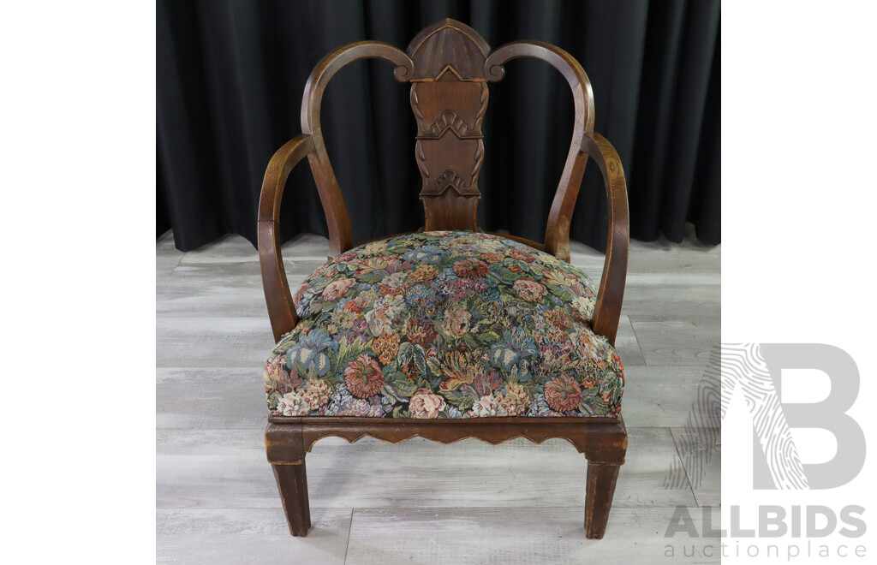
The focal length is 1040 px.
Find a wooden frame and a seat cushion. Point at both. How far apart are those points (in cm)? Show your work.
Wooden frame: pixel (447, 205), depth ≈ 204.0 cm
Seat cushion: pixel (444, 334), depth ≈ 169.1 cm
Difference in the image plane ≈ 23.6 cm
Depth difference = 204.0 − 169.1 = 34.9 cm
Straight-line distance = √(difference in the image plane² + depth difference²) = √(23.6² + 34.9²) = 42.1 cm
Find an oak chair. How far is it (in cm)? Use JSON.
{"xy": [447, 293], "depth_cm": 174.3}
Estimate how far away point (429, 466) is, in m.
2.023
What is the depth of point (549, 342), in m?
1.680
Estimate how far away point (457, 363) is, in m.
1.674
